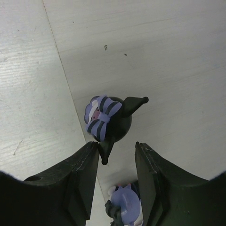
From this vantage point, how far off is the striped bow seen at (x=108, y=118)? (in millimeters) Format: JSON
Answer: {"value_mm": 134}
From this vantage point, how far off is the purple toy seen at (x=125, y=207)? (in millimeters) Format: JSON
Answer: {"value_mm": 179}
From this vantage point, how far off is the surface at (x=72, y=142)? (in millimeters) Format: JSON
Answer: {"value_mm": 250}
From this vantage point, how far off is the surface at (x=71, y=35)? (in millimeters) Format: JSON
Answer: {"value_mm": 163}
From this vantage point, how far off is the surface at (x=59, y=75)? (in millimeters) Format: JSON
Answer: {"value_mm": 227}
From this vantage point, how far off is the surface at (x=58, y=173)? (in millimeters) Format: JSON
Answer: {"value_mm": 80}
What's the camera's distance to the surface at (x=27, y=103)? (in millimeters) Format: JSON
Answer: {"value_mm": 222}
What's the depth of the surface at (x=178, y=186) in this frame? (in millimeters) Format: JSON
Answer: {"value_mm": 45}
